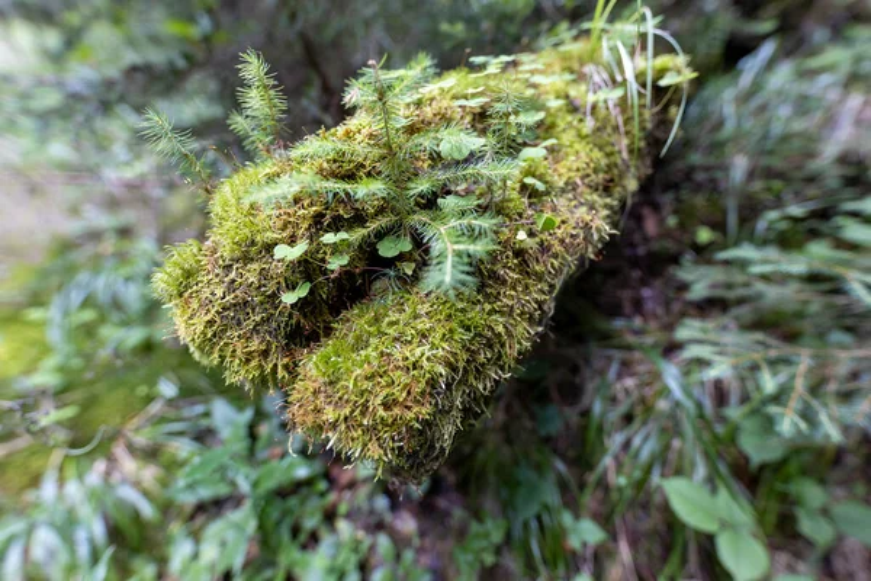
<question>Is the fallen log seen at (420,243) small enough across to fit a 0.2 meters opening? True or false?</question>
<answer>false</answer>
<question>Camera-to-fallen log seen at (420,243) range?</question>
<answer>I'd estimate 0.373 meters.</answer>
